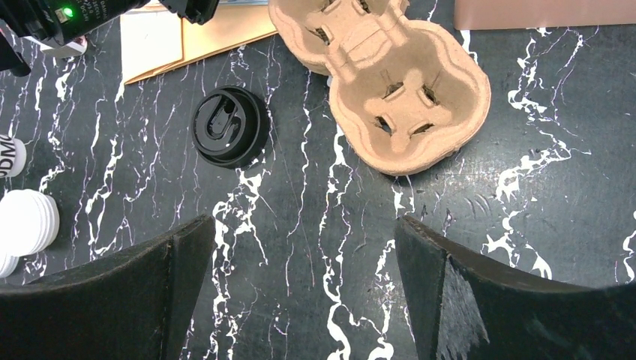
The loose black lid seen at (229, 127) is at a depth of 0.336 meters.
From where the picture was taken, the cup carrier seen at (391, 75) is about 0.271 meters away.
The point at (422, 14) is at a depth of 0.306 meters.
